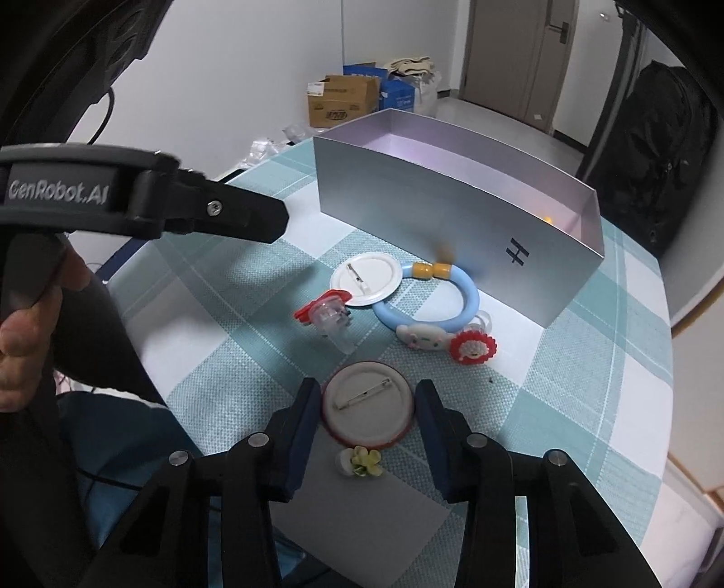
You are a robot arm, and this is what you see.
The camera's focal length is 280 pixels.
What is the Euclidean distance between the checked tablecloth at (235, 344) and the white badge at (367, 278)? Use a full sentence.
The direct distance between the checked tablecloth at (235, 344) and the white badge at (367, 278) works out to 80 mm.

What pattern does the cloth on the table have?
It has a checked pattern in teal and white.

Work out whether the red lion charm at (473, 348) or the white badge at (367, 278) is the more distant one. Use a full sentence.
When the red lion charm at (473, 348) and the white badge at (367, 278) are compared by camera distance, the farther is the white badge.

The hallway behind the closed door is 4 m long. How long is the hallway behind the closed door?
4 m long

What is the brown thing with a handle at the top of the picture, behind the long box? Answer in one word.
Door

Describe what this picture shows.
A gripper reaches over a cloth-covered table holding round pin badges, a blue ring-shaped item, small trinkets and a long open box, with cartons and a door in the background.

